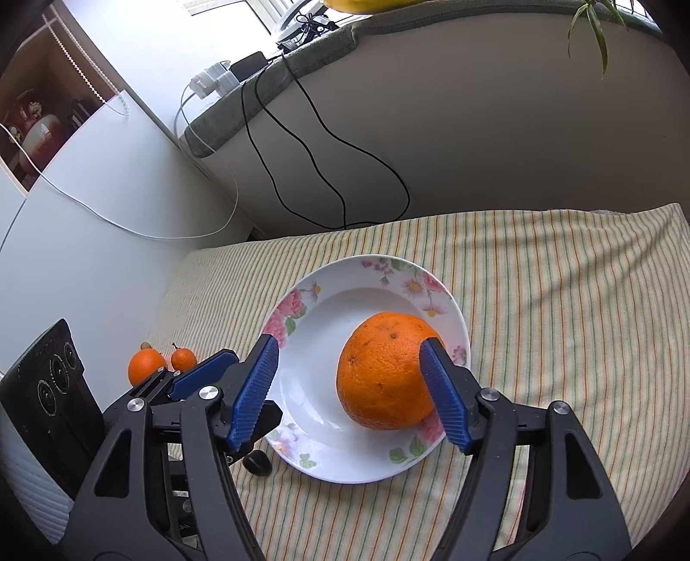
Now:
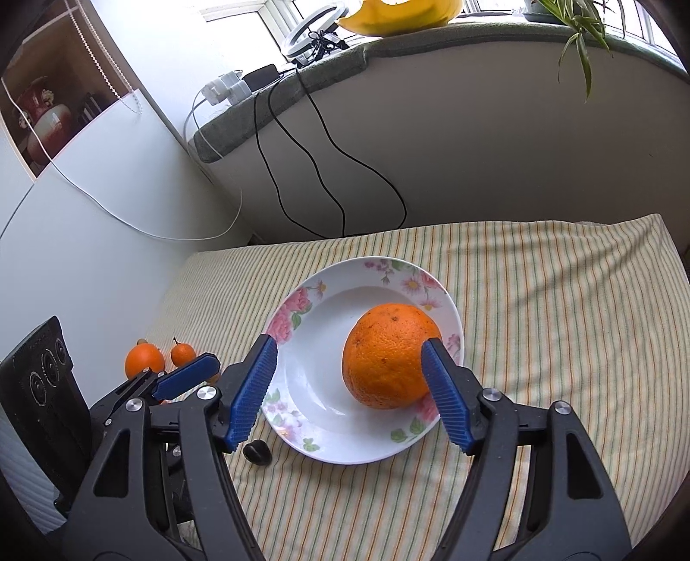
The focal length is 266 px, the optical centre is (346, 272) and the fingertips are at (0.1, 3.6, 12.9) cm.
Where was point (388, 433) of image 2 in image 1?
[387, 452]
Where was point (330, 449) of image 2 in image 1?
[328, 466]
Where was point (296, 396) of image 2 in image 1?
[293, 408]
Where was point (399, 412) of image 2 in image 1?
[398, 433]
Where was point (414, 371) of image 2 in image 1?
[414, 397]
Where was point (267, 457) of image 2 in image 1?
[267, 468]
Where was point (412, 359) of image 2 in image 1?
[412, 384]
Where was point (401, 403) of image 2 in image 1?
[399, 426]
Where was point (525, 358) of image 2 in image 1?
[537, 368]
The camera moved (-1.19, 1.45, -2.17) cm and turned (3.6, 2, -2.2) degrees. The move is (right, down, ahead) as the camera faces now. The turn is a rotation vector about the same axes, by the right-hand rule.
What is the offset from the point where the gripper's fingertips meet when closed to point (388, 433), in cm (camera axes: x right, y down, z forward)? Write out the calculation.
Same point in image 1: (387, 452)
Lens distortion: too large to triangulate
Estimated depth ≈ 15.5 cm
Right of the camera ≈ 2.8 cm
Down from the camera ≈ 10.9 cm
From the fingertips = (right, down, depth) - fingertips = (2.8, 10.9, 15.5) - (0.1, 3.6, 12.9) = (2.7, 7.3, 2.6) cm
Would closing now pinch that exact spot? no
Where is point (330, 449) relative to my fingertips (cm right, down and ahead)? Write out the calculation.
Same point in image 1: (328, 466)
Lens distortion: too large to triangulate
Estimated depth ≈ 15.7 cm
Right of the camera ≈ -1.1 cm
Down from the camera ≈ 12.5 cm
From the fingertips = (right, down, depth) - fingertips = (-1.1, 12.5, 15.7) - (0.1, 3.6, 12.9) = (-1.2, 8.9, 2.8) cm
Would closing now pinch that exact spot? no
